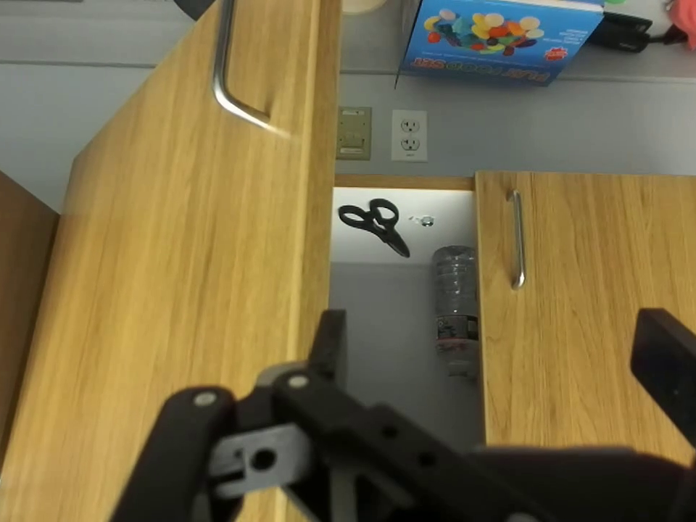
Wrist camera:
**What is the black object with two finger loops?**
It is a pair of scissors.

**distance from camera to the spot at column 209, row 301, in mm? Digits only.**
274

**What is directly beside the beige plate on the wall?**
A white electrical outlet

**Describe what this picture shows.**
A gripper's dark fingers are in front of a wooden cabinet with one door open, showing scissors and a clear plastic bottle inside.

